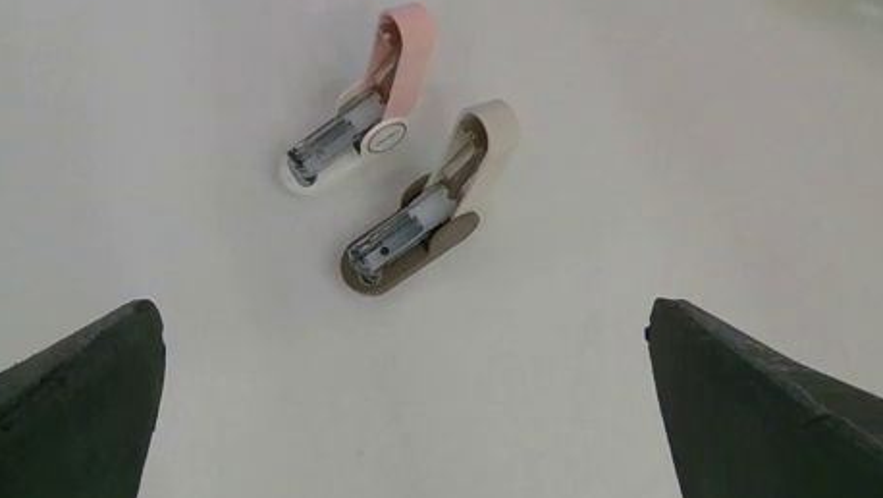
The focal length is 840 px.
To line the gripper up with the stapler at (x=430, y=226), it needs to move 0.9 centimeters right.
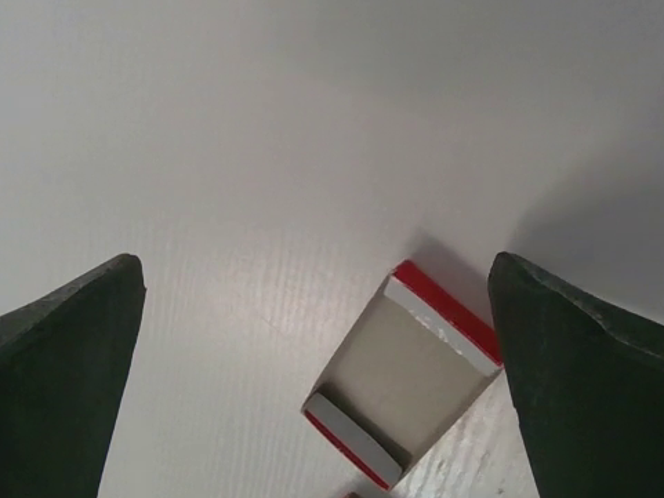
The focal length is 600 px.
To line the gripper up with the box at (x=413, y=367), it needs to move 2.9 centimeters right.
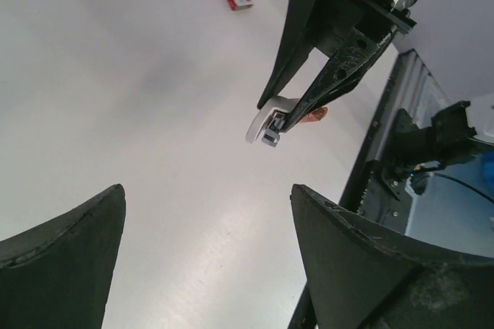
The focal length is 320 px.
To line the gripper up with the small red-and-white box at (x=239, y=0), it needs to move 4.3 centimeters right.
